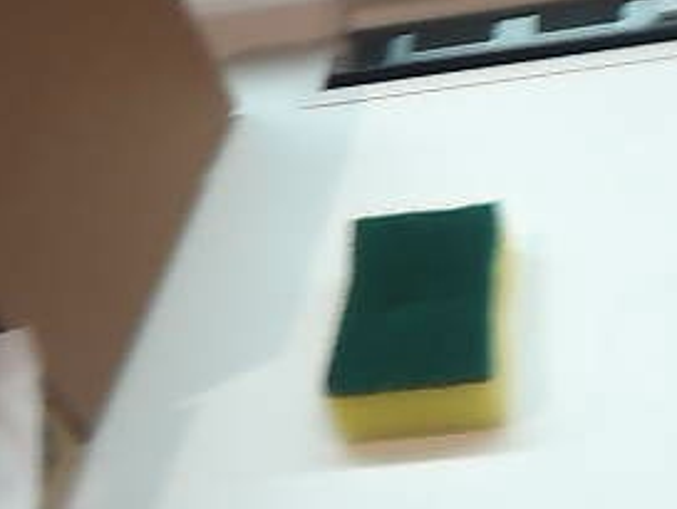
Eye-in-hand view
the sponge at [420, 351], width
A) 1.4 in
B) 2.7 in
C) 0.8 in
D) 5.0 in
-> B)
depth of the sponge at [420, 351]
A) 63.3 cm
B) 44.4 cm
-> B)
